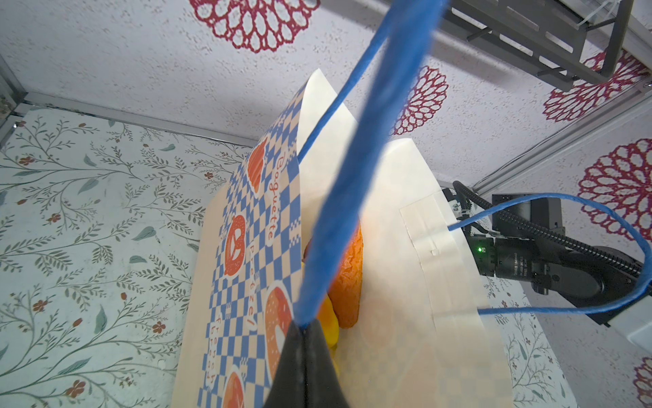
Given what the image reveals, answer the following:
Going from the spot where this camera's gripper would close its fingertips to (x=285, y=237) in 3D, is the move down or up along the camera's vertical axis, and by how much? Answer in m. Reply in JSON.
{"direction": "up", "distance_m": 0.032}

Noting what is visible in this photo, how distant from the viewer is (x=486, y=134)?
604mm

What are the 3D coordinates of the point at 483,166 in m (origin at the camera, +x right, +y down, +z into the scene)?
(0.556, -0.106, 0.721)

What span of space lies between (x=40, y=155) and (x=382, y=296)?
1.809ft

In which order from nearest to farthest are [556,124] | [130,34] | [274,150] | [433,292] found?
[274,150]
[433,292]
[130,34]
[556,124]

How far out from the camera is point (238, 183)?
0.249 meters

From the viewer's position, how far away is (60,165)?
36.5 centimetres

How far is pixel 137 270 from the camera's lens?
333 mm

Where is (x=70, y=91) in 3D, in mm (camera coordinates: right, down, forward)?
(-442, -193, 424)

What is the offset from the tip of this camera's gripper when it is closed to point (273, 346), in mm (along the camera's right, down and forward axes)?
(-17, 17, 21)

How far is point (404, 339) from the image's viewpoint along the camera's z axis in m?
0.241

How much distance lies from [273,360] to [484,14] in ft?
1.274

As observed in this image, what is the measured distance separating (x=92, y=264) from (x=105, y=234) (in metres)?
0.042

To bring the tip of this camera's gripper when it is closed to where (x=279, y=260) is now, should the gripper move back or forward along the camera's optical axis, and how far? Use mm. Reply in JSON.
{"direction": "forward", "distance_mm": 35}

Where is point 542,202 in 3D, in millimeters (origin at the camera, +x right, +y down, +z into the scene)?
(307, 1, 298)

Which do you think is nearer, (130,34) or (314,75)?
(314,75)

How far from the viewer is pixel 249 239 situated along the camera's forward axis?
0.179 meters

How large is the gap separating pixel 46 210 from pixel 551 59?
0.745m

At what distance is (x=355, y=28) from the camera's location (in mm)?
380

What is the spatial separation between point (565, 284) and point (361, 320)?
243 mm

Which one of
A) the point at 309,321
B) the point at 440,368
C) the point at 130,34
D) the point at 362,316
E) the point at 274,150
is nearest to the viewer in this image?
the point at 309,321

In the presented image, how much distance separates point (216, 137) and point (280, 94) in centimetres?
16.3

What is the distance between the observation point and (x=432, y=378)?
0.207 metres

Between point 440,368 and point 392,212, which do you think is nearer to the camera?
point 440,368

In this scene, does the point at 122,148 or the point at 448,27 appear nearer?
the point at 448,27

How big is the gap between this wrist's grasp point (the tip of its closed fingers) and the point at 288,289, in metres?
0.025

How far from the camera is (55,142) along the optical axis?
378 millimetres
